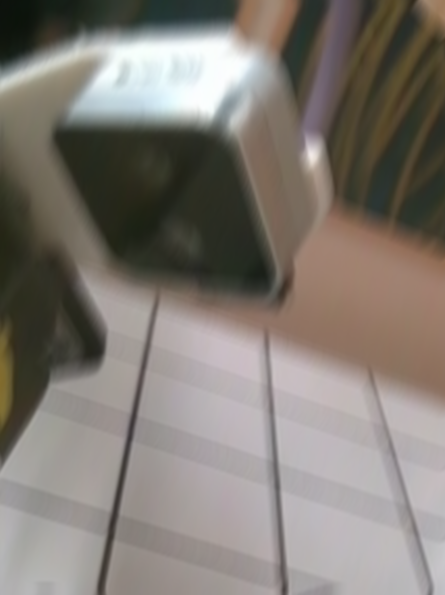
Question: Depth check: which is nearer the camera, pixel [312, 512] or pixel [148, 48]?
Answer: Pixel [148, 48].

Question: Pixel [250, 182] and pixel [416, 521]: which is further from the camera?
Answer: Pixel [416, 521].

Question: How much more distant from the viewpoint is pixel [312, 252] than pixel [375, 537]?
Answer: Roughly 0.260 meters.

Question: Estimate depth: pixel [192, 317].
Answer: Roughly 0.704 meters.

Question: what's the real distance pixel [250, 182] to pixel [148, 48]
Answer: Roughly 0.037 meters.

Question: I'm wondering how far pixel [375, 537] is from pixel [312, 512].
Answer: Roughly 0.044 meters.

